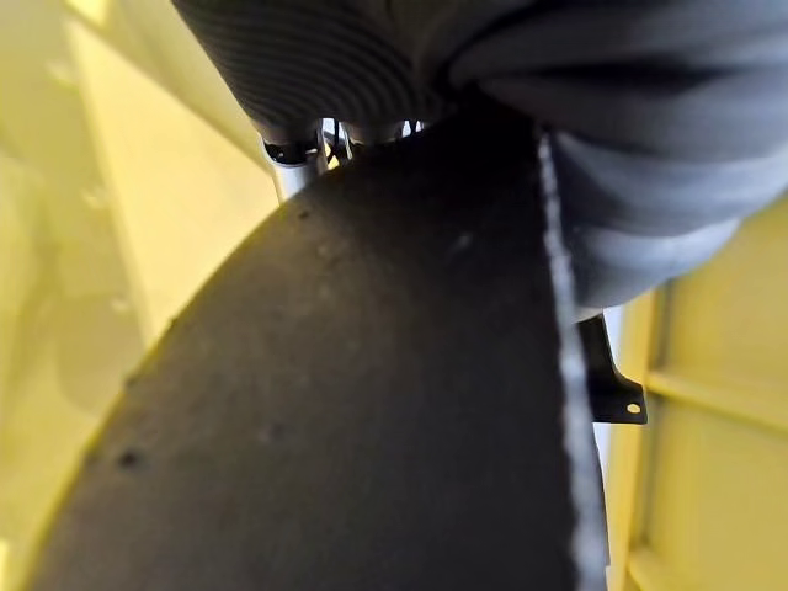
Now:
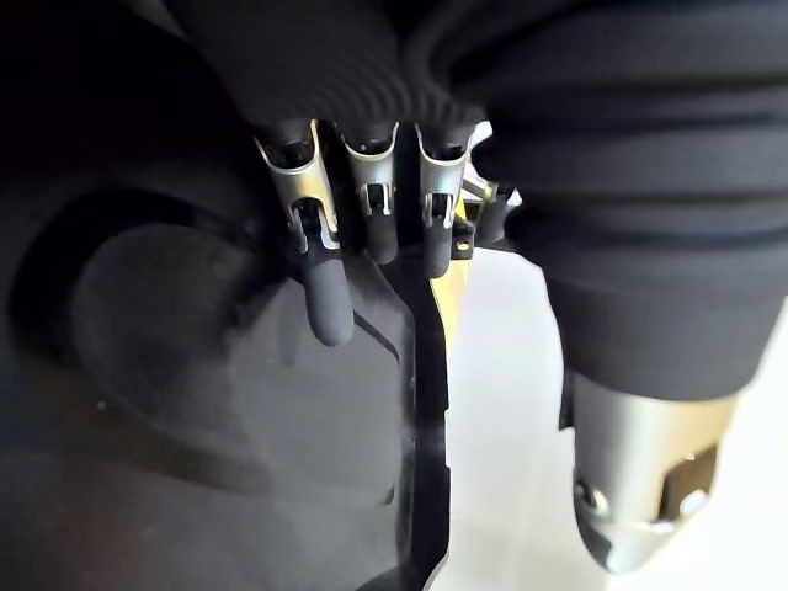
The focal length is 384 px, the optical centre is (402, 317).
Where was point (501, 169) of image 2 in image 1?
on the gripper
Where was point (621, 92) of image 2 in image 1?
on the gripper
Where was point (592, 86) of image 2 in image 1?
on the gripper
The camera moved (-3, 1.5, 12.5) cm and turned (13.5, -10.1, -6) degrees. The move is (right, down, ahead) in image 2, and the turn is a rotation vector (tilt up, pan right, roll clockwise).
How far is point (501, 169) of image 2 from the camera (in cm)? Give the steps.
Same point in image 1: it moves with the camera, so can't triangulate
Depth by eye ≈ 6.3 cm
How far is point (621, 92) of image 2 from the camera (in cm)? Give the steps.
Same point in image 1: it moves with the camera, so can't triangulate
Depth by eye ≈ 4.8 cm
